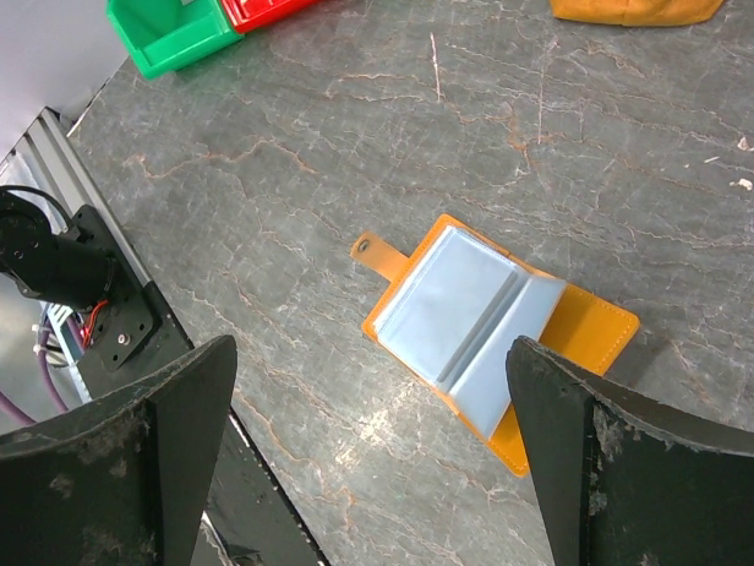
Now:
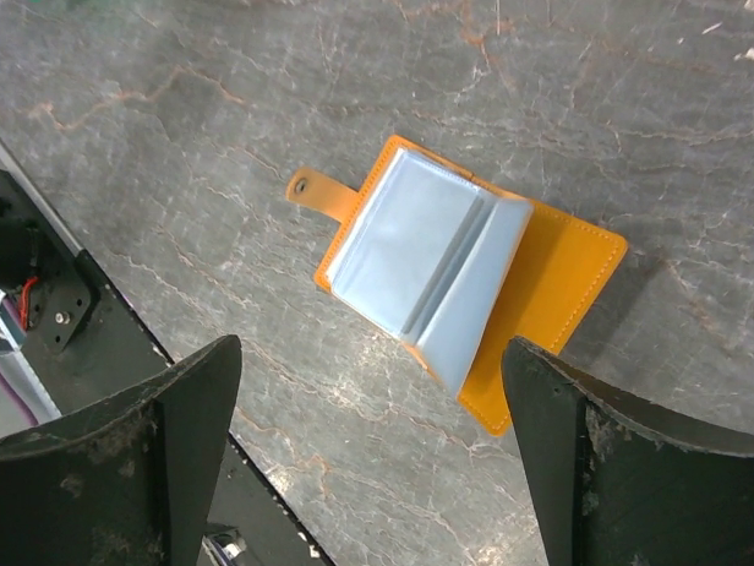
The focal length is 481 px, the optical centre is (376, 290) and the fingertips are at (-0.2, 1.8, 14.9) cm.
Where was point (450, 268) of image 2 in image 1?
[485, 328]
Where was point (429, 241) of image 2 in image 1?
[468, 305]
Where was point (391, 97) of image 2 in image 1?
[444, 183]
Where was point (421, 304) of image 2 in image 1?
[457, 357]
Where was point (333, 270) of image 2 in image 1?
[380, 321]
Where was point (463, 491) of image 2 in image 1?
[479, 533]
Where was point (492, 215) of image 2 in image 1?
[525, 288]
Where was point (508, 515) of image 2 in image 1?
[519, 558]
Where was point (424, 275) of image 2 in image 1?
[461, 332]
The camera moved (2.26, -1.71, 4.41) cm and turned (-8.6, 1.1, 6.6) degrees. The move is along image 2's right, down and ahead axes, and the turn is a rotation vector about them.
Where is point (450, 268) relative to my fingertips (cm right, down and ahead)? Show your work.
In image 1: (485, 328)
Lens distortion: small
With the camera's turn undone = (485, 328) rotated by (8.6, -1.1, -6.6) degrees = (475, 244)
Parallax in x = 475 - 450 = 25 px
Pixels from centre = 475 - 376 = 99 px
Depth = (focal length × move right - pixels from centre × move ahead) / parallax = (481 × 2.26 - 99 × 4.41) / 25 = (1087.06 - 436.59) / 25 = 650.47 / 25 = 26.0 cm
Right of the camera = (x - centre x) × depth / focal length = (450 - 376) × 26.0 / 481 = 4.0 cm
Down from the camera = (y - centre y) × depth / focal length = (268 - 290) × 26.0 / 481 = -1.2 cm
Offset = (right, down, depth) - fingertips = (4.0, -1.2, 26.0) - (-0.2, 1.8, 14.9) = (4.2, -3.0, 11.1) cm
Would the fingertips close on that exact spot? no
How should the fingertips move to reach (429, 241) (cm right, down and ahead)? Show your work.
In image 1: (468, 305)
Lens distortion: small
With the camera's turn undone = (468, 305) rotated by (8.6, -1.1, -6.6) degrees = (456, 223)
Parallax in x = 456 - 429 = 27 px
Pixels from centre = 456 - 376 = 80 px
Depth = (focal length × move right - pixels from centre × move ahead) / parallax = (481 × 2.26 - 80 × 4.41) / 27 = (1087.06 - 352.8) / 27 = 734.26 / 27 = 27.2 cm
Right of the camera = (x - centre x) × depth / focal length = (429 - 376) × 27.2 / 481 = 3.0 cm
Down from the camera = (y - centre y) × depth / focal length = (241 - 290) × 27.2 / 481 = -2.8 cm
Offset = (right, down, depth) - fingertips = (3.0, -2.8, 27.2) - (-0.2, 1.8, 14.9) = (3.2, -4.6, 12.3) cm
Would the fingertips close on that exact spot? no
